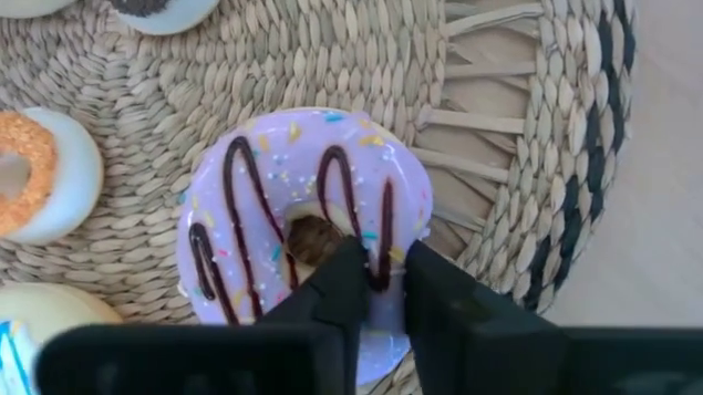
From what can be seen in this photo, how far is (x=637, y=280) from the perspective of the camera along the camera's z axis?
0.109m

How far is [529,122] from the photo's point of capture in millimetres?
115

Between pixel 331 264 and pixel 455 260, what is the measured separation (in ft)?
0.167

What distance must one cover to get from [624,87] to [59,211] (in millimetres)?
198

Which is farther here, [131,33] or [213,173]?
[131,33]

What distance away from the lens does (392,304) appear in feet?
0.322

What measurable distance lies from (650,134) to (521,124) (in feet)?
0.122

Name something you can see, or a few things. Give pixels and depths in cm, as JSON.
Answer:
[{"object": "purple donut", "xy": [305, 228], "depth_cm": 11.6}]

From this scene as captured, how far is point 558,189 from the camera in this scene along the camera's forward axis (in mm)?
112

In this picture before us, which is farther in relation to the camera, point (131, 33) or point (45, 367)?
point (131, 33)

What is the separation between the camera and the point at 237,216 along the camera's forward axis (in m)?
0.108

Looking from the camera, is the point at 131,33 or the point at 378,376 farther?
the point at 131,33

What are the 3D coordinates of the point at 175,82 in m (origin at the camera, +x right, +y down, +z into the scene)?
(-0.070, -0.046, 0.142)

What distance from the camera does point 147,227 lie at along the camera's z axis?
13.9 centimetres

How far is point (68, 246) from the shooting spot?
14.1 centimetres

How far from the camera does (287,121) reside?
0.348 ft

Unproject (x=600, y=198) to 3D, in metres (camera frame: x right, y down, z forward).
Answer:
(0.077, 0.000, 0.111)

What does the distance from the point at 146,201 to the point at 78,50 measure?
74 mm
